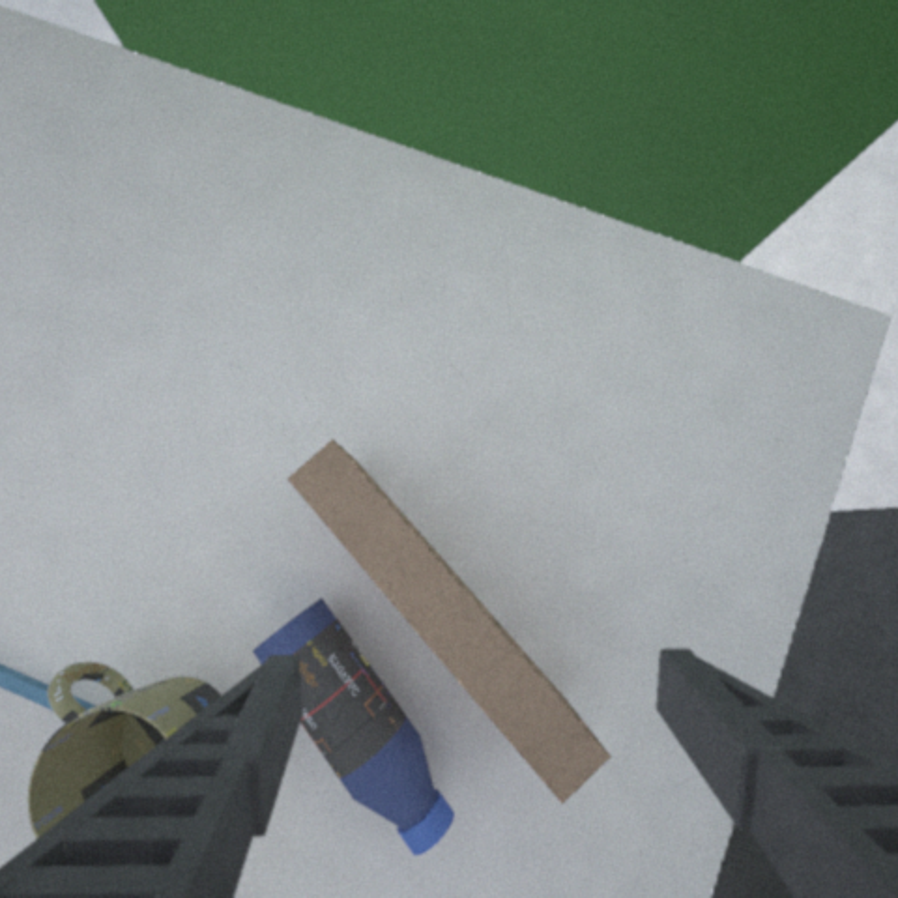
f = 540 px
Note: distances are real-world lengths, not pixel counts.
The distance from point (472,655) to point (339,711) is 8.5 cm.
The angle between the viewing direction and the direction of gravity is 9 degrees.
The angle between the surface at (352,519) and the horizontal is 0 degrees.
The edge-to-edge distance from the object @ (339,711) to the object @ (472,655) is 3.8 cm.
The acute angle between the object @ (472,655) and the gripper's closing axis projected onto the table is 49 degrees.
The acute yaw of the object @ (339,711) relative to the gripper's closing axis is 53 degrees.
